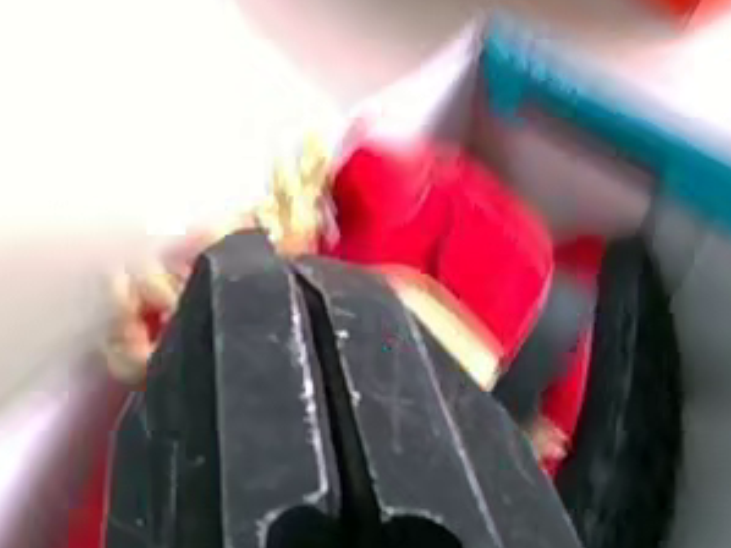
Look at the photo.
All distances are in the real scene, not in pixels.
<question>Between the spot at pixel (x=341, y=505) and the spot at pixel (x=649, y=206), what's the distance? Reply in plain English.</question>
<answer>Taking depth into account, the spot at pixel (x=341, y=505) and the spot at pixel (x=649, y=206) are 0.253 meters apart.</answer>
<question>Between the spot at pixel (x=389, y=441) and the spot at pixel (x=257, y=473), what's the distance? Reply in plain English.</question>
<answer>Taking depth into account, the spot at pixel (x=389, y=441) and the spot at pixel (x=257, y=473) are 0.011 meters apart.</answer>
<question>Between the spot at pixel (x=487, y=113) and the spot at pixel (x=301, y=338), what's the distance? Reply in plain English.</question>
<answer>Taking depth into account, the spot at pixel (x=487, y=113) and the spot at pixel (x=301, y=338) are 0.267 meters apart.</answer>
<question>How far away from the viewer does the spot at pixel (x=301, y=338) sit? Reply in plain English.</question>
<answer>The image puts the spot at pixel (x=301, y=338) at a depth of 0.074 meters.</answer>
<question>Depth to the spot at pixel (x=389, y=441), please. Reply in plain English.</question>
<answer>From the lens, the spot at pixel (x=389, y=441) is about 0.068 meters away.</answer>
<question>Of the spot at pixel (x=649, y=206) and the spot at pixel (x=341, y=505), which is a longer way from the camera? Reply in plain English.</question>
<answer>Ranking the spot at pixel (x=649, y=206) and the spot at pixel (x=341, y=505) by depth, the farther comes out as the spot at pixel (x=649, y=206).</answer>
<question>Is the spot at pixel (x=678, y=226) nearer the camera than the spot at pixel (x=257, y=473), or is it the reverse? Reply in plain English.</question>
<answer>In this photo, of the spot at pixel (x=678, y=226) and the spot at pixel (x=257, y=473), the one closer to the camera is the spot at pixel (x=257, y=473).</answer>
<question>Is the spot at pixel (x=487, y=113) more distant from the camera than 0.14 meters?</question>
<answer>yes</answer>
